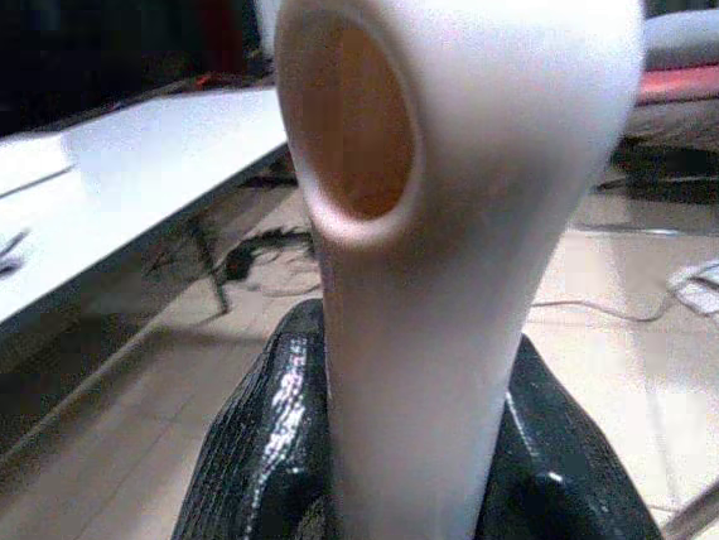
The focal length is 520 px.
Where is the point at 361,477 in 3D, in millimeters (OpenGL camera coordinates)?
(0, -25, -61)

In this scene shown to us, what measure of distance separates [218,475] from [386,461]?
1.9 centimetres

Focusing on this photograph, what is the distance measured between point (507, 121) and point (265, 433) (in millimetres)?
43

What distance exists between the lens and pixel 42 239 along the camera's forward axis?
1.819 ft

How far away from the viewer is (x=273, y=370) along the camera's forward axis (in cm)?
6.8

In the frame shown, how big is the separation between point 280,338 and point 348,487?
0.078 ft

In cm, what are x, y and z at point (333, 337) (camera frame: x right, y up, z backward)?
(-0.3, -0.7, -5.7)

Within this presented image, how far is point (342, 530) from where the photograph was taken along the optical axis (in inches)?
2.65

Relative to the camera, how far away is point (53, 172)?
2.634 feet

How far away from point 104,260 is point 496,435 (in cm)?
50.0

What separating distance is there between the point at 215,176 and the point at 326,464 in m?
0.64

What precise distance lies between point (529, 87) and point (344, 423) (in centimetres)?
4.0

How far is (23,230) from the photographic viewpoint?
0.59 metres

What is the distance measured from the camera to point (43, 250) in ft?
1.72

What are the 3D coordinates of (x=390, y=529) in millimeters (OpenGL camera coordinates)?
(4, -32, -63)

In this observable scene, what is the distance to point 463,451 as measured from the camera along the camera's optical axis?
5.7 cm

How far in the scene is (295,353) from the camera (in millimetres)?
69

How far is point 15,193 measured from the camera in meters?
0.76
